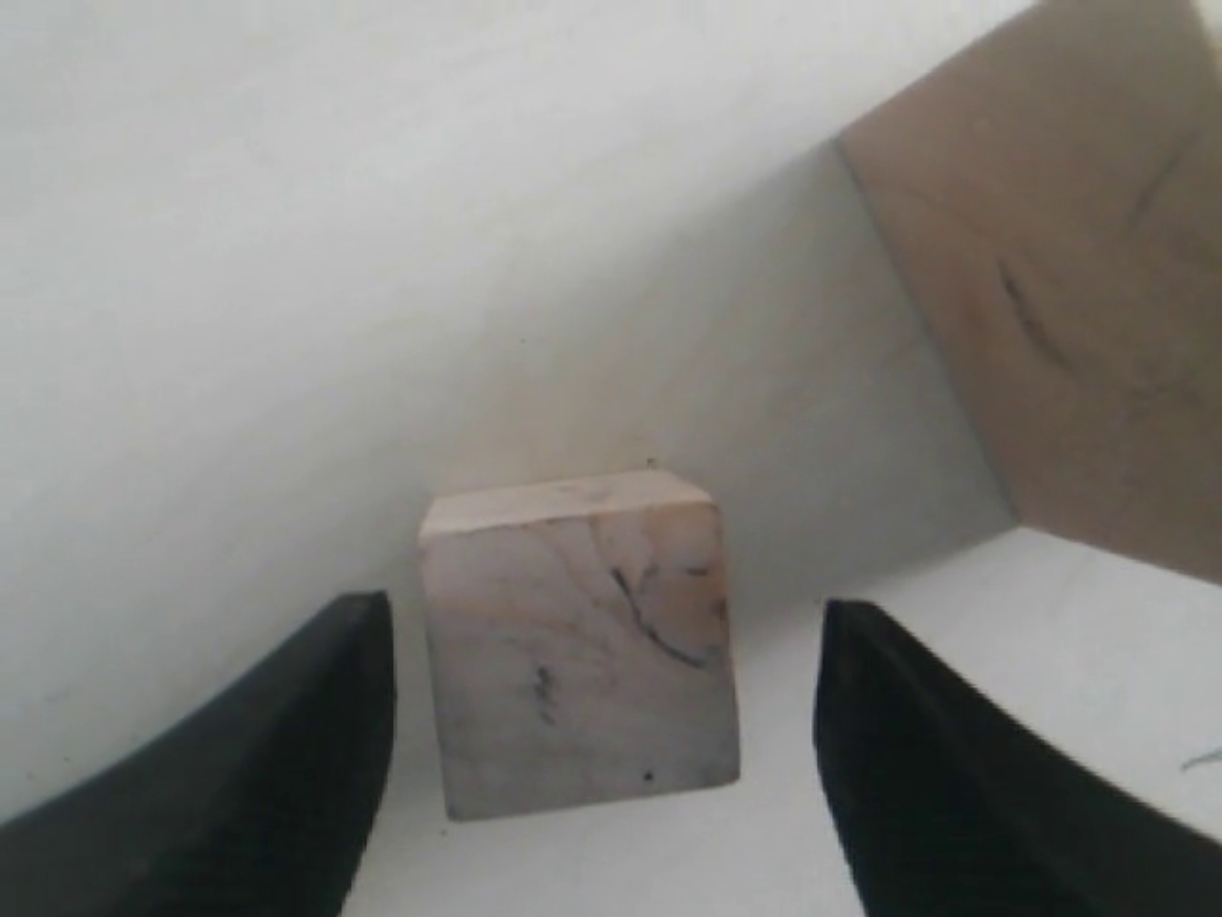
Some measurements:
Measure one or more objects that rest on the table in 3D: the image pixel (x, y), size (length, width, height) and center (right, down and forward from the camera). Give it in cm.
wooden cube: [579, 639]; [4.0, 3.9, 3.9]; [-0.6, 2.4, 14.5] cm

